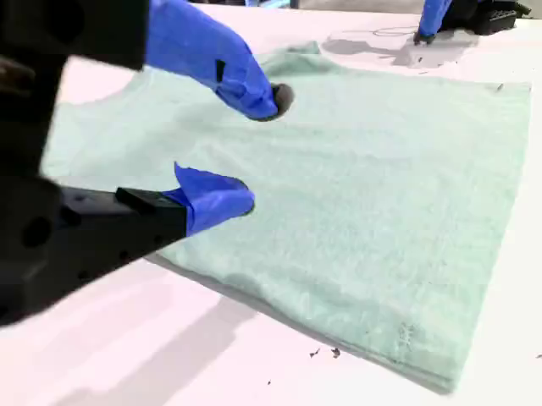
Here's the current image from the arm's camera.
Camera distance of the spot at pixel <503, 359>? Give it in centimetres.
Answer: 18.7 centimetres.
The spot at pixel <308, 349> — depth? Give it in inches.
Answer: Roughly 8.1 inches from the viewpoint.
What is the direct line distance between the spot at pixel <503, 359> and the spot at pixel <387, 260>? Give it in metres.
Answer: About 0.086 metres apart.
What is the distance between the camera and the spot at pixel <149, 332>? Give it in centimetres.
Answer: It's roughly 22.7 centimetres from the lens.
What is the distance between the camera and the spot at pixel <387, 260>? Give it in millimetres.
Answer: Maybe 237 millimetres.
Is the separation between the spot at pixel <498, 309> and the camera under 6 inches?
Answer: nope
